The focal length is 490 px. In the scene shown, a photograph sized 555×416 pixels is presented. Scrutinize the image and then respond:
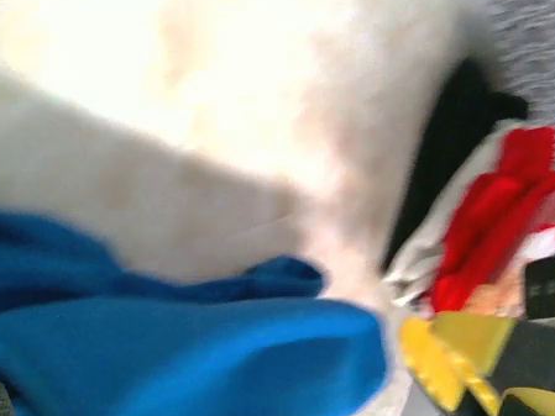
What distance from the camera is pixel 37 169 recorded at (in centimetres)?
17.1

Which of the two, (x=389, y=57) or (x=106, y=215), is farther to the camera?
(x=389, y=57)

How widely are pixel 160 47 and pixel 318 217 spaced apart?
184 mm

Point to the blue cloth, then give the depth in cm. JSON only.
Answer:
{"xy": [146, 389], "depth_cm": 12.9}

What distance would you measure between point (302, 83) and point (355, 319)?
142mm

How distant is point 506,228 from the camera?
436mm

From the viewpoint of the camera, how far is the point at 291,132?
0.300m

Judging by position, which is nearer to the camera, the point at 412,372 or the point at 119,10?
the point at 119,10

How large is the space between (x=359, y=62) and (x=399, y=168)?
141 millimetres

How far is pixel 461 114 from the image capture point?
1.570 feet

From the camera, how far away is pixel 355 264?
1.407 feet

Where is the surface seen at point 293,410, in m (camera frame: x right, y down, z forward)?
(0.006, 0.080, 0.188)

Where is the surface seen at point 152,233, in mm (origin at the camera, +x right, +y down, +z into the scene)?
(-58, 12, 224)

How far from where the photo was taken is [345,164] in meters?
0.370

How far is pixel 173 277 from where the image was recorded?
0.794 ft

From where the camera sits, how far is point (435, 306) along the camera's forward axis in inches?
17.54

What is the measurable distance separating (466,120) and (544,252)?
0.507 feet

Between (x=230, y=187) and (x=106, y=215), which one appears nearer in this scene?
(x=106, y=215)
